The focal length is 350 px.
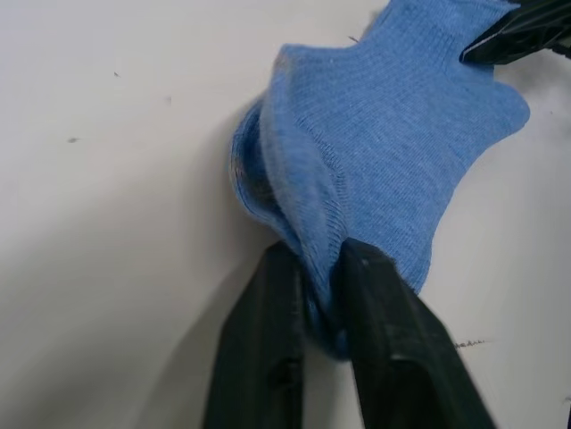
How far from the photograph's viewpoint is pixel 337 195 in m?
0.102

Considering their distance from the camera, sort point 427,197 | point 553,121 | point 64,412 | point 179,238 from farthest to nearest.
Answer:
point 553,121, point 427,197, point 179,238, point 64,412

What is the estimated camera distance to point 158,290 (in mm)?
86

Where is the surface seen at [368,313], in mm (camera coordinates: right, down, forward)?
(16, 19, 65)

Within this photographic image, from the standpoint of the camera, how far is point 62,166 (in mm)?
90

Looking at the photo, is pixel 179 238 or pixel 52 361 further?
pixel 179 238

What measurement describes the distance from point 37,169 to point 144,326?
0.047 meters

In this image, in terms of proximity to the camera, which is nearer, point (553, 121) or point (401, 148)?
point (401, 148)

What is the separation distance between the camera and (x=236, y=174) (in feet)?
0.314

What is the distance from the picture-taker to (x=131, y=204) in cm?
9.2

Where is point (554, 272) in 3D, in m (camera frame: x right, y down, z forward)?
(0.118, 0.026, 0.153)

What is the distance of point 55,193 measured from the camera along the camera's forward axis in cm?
8.6

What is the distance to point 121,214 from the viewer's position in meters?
0.090

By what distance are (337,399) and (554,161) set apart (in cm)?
20.6

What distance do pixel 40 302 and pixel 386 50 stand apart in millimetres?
158

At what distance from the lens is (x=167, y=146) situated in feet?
0.339

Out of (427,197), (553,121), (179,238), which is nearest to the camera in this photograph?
(179,238)

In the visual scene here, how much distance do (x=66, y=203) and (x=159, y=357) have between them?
4.3 centimetres

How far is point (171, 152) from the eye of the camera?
0.338 feet

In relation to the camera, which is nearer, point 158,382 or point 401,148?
point 158,382

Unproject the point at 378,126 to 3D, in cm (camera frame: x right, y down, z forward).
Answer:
(3.5, -3.2, 13.1)

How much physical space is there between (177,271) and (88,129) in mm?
47

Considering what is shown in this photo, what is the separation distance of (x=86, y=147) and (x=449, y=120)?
142mm
